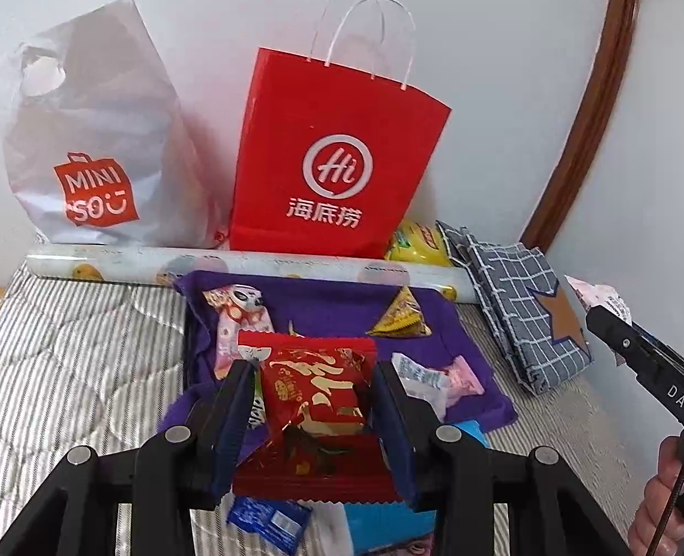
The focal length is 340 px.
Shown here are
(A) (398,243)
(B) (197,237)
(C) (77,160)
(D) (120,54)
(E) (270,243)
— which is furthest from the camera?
(A) (398,243)

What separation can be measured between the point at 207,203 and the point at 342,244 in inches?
7.46

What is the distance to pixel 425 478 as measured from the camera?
0.068m

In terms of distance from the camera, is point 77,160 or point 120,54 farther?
point 77,160

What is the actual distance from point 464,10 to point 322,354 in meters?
0.572

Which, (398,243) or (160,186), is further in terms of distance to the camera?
(398,243)

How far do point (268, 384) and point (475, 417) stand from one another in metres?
0.280

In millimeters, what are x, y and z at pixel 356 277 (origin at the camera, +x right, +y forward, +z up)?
(19, 432, 1)

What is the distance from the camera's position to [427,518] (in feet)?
0.637

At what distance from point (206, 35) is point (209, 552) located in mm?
552

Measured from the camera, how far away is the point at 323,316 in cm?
40.1

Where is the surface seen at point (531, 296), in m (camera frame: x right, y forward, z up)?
(0.354, 0.567, -0.033)

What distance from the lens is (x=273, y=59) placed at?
291 millimetres

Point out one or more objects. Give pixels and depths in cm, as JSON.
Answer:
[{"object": "grey plastic bag", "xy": [96, 141], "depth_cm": 24.3}, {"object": "red paper bag", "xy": [335, 158], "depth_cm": 38.6}, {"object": "yellow triangular packet", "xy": [401, 322], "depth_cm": 38.3}, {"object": "panda packet", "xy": [238, 311], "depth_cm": 30.5}, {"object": "red snack packet", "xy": [313, 385], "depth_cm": 11.1}, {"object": "bed", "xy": [57, 380], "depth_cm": 22.2}]

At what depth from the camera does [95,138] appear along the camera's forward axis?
0.239 meters

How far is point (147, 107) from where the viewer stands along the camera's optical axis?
0.838ft

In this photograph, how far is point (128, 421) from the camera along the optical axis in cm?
22.9

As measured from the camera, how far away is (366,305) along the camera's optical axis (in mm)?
434
